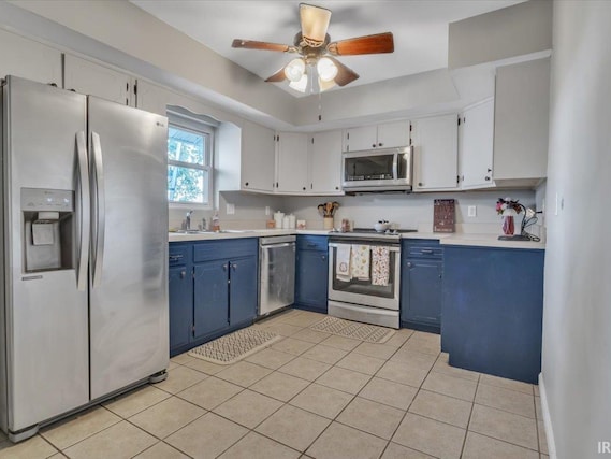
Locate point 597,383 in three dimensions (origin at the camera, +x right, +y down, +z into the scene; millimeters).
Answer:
(753, 396, 910)

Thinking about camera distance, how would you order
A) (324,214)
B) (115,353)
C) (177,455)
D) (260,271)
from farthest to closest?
1. (324,214)
2. (260,271)
3. (115,353)
4. (177,455)

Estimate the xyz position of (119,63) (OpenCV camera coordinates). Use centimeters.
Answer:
(-135, -120, 249)

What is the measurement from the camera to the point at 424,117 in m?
3.71

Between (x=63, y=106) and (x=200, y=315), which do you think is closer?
(x=63, y=106)

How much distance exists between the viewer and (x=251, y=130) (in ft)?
12.9

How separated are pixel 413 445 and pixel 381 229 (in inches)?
95.3

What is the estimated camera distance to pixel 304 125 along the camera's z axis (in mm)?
4129

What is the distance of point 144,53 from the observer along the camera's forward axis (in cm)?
246

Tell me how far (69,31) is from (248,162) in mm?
2025

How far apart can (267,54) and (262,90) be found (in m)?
0.57

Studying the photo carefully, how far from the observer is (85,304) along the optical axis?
1.85m

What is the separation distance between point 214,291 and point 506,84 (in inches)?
110

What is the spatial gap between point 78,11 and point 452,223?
3.64 meters

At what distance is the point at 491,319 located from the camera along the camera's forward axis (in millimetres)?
2457

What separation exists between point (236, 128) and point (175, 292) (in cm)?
198

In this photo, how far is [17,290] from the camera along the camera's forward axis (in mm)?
1632

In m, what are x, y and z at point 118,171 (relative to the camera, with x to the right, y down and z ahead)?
(-1.09, -0.34, 2.01)

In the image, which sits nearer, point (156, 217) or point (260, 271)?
point (156, 217)

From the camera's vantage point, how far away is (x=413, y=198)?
4.02m

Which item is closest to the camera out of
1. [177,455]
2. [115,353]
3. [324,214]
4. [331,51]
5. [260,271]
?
[177,455]

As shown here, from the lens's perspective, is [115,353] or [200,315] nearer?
[115,353]

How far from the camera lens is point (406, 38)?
279cm
